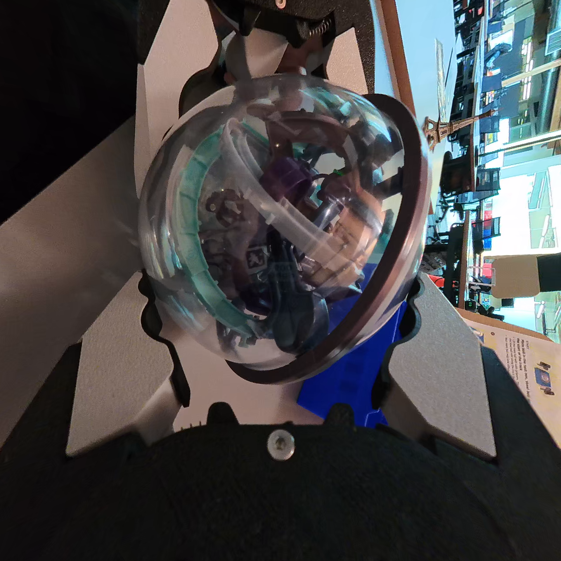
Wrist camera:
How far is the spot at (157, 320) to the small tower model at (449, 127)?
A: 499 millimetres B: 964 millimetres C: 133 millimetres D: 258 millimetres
B

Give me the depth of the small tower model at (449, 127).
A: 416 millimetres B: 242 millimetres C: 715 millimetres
C

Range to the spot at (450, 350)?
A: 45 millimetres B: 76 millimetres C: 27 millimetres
B

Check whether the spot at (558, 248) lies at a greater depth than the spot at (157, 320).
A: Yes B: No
A

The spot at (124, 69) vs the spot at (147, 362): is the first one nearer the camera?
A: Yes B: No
B

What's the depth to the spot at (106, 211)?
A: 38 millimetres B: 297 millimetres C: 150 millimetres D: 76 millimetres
C

